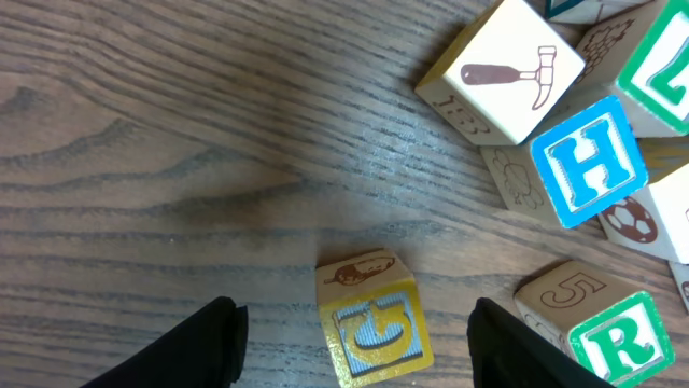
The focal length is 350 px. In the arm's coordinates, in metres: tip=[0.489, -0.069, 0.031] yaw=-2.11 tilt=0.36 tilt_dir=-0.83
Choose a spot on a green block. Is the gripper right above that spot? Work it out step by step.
Green block: pixel (620, 344)
Going straight down, the gripper lands at: (339, 308)
Offset right in the picture ≈ 0.091 m
Offset up in the picture ≈ -0.016 m
Picture right, in the arm's axes = (cos(yaw), sin(yaw)) = (cos(-2.11), sin(-2.11)) = (-0.513, -0.858)
Picture up, in the arm's axes = (-sin(yaw), cos(yaw)) = (0.858, -0.513)
Move = offset right × picture right + offset up × picture up = 0.091 × (-0.513, -0.858) + (-0.016) × (0.858, -0.513) = (-0.060, -0.070) m
New position = tip + move = (0.489, -0.069) + (-0.060, -0.070) = (0.429, -0.139) m
Length of the move = √((-0.060)² + (-0.070)²) = 0.092 m
Lined up (within 0.02 m)? 0.092 ≥ 0.02, so no
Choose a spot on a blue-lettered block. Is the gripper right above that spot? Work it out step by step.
Blue-lettered block: pixel (575, 168)
Going straight down, the gripper lands at: (339, 308)
Offset right in the picture ≈ 0.069 m
Offset up in the picture ≈ 0.040 m
Picture right, in the arm's axes = (cos(yaw), sin(yaw)) = (cos(-2.11), sin(-2.11)) = (-0.513, -0.858)
Picture up, in the arm's axes = (-sin(yaw), cos(yaw)) = (0.858, -0.513)
Move = offset right × picture right + offset up × picture up = 0.069 × (-0.513, -0.858) + 0.040 × (0.858, -0.513) = (-0.001, -0.080) m
New position = tip + move = (0.489, -0.069) + (-0.001, -0.080) = (0.488, -0.149) m
Length of the move = √((-0.001)² + (-0.080)²) = 0.080 m
Lined up (within 0.02 m)? 0.080 ≥ 0.02, so no
